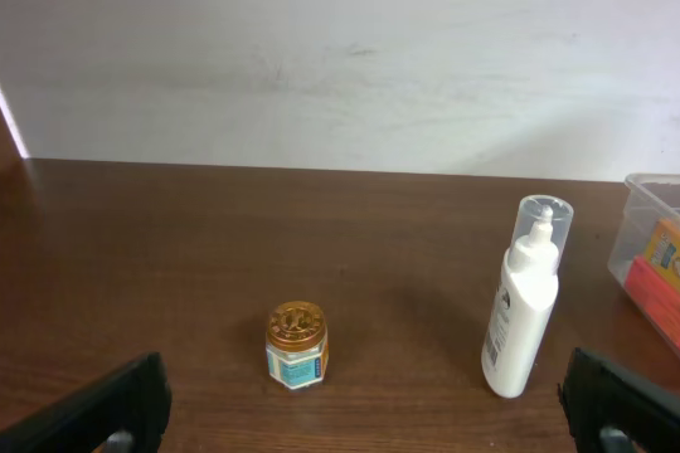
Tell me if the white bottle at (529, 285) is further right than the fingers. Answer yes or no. yes
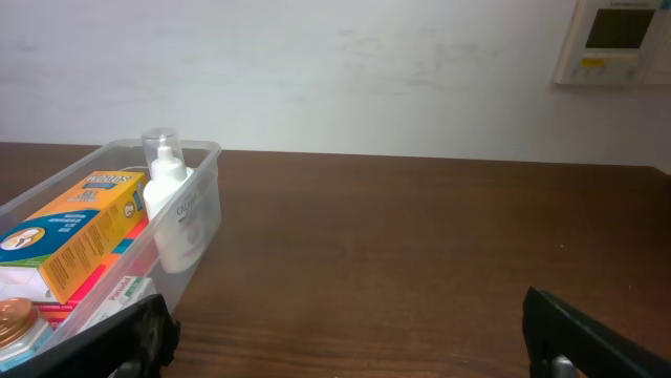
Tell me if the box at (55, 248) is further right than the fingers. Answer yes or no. no
